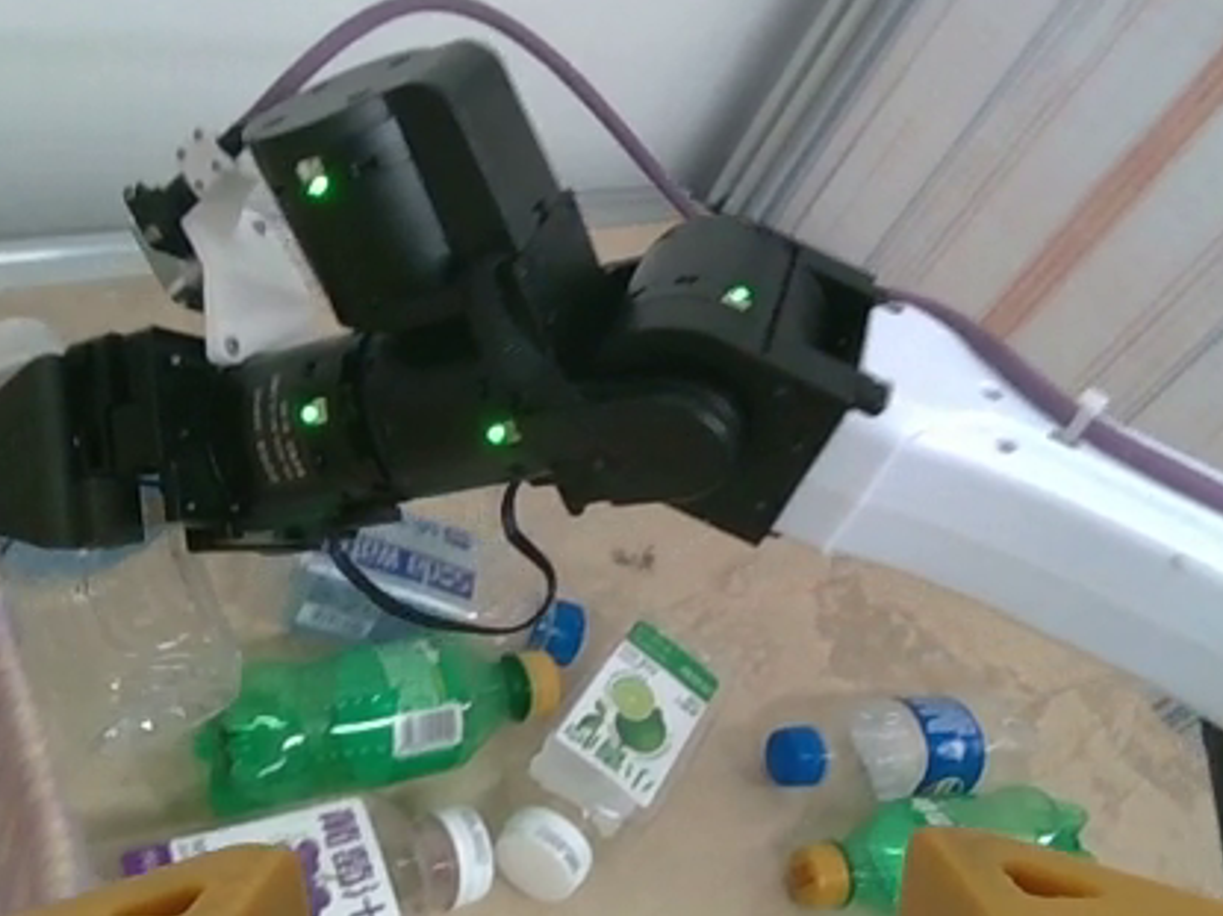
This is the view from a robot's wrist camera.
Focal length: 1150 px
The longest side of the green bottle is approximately 14.8 centimetres.
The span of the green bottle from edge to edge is 5.9 centimetres.
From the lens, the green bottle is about 46.3 centimetres away.
